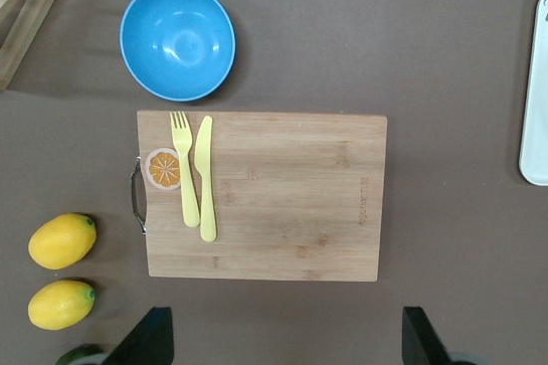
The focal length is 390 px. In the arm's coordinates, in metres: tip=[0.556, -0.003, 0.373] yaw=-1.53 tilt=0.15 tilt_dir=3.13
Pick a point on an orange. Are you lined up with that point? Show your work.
Orange: pixel (163, 164)
Going straight down, the gripper lands at: (307, 149)
Offset right in the picture ≈ -0.192 m
Offset up in the picture ≈ -0.015 m
Picture right, in the arm's axes = (cos(yaw), sin(yaw)) = (cos(-1.53), sin(-1.53)) = (0.041, -0.999)
Picture up, in the arm's axes = (-sin(yaw), cos(yaw)) = (0.999, 0.041)
Move = offset right * picture right + offset up * picture up = -0.192 * (0.041, -0.999) + (-0.015) * (0.999, 0.041) = (-0.023, 0.191) m
New position = tip + move = (0.556, -0.003) + (-0.023, 0.191) = (0.533, 0.188) m
Distance to move = sqrt((-0.023)^2 + 0.191^2) = 0.192 m
Lined up (within 0.02 m)? 0.192 >= 0.02, so no
